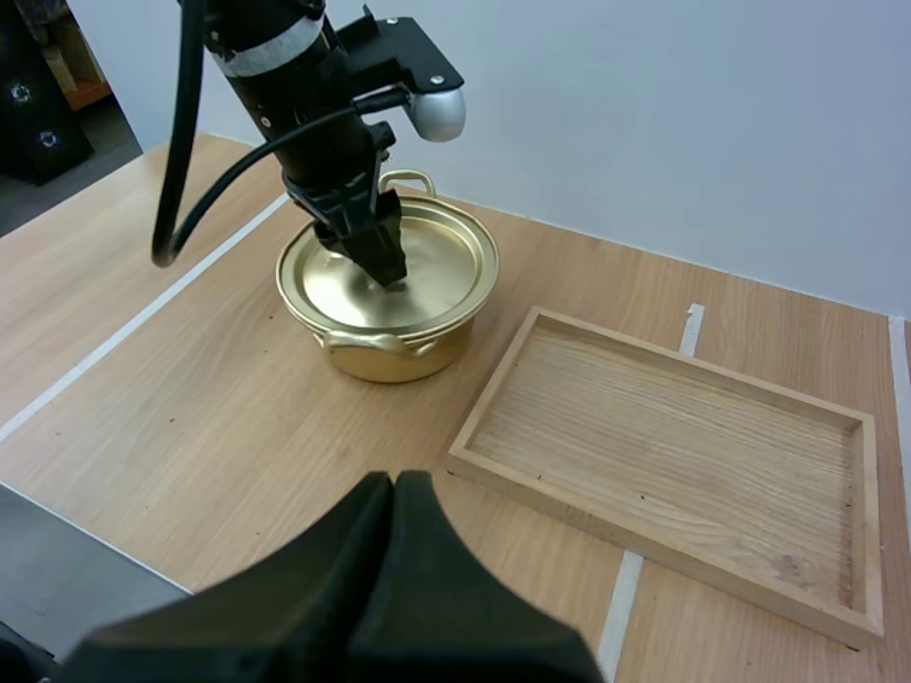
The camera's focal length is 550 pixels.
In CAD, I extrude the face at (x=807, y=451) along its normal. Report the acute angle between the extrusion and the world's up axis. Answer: Roughly 0 deg.
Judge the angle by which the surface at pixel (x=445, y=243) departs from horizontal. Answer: Roughly 13 deg.
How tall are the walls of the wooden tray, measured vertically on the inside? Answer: Roughly 16 mm.
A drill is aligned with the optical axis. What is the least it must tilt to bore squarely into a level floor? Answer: Roughly 42 deg.
